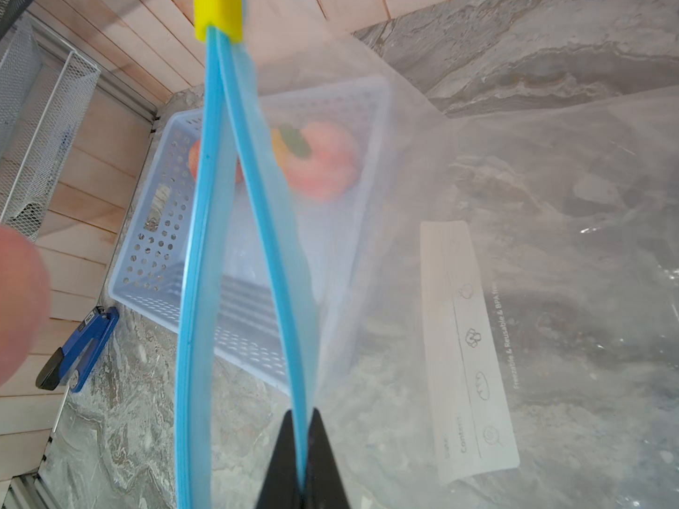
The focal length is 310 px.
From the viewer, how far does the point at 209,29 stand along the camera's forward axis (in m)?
0.07

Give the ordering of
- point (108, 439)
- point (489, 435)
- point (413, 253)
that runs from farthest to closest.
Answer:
1. point (108, 439)
2. point (413, 253)
3. point (489, 435)

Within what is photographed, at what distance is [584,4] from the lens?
0.30m

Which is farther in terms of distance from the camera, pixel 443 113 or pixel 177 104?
pixel 177 104

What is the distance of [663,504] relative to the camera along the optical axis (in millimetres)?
204

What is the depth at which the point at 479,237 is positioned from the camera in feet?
0.93

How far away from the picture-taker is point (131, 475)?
401 mm

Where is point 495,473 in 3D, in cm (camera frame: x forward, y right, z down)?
(23.9, 10.9, 14.5)

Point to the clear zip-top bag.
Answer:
(554, 263)

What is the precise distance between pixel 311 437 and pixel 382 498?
0.24 meters

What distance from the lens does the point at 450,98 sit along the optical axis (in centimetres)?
33.3

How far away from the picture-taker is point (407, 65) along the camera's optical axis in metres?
0.37

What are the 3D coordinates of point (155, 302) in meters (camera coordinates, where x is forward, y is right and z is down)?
(0.404, -0.253, 0.061)

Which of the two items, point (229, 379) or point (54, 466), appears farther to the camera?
point (54, 466)

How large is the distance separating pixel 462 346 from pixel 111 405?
1.699ft

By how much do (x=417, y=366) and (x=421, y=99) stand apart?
0.26 meters

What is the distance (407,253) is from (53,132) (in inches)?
23.84

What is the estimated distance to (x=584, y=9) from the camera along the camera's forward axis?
298mm
